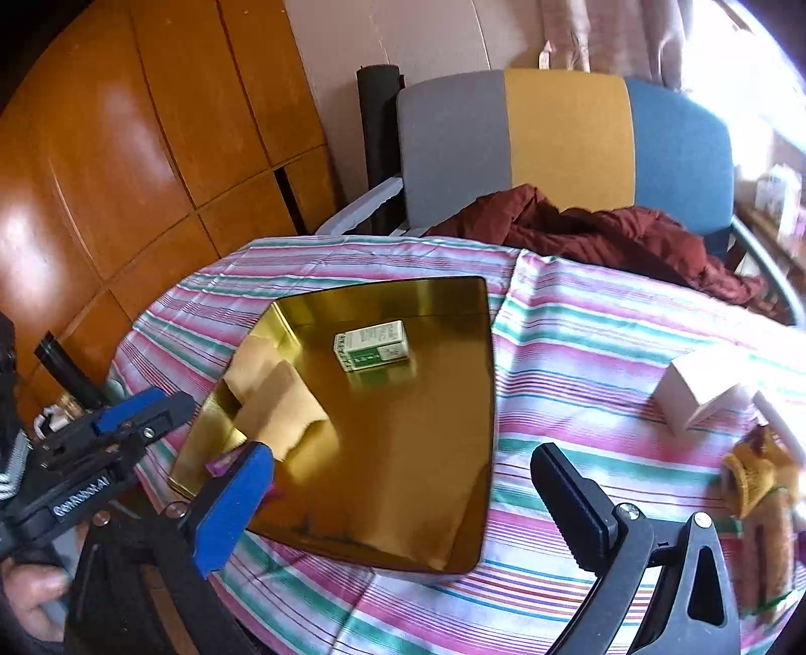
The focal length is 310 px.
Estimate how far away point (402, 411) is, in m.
0.285
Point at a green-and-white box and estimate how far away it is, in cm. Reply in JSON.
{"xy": [372, 345], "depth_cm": 31.3}
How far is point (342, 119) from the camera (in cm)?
111.7
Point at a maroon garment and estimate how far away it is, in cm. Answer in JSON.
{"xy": [605, 227], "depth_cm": 42.9}
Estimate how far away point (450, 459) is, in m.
0.240
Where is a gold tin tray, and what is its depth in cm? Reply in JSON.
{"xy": [454, 454], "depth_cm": 24.3}
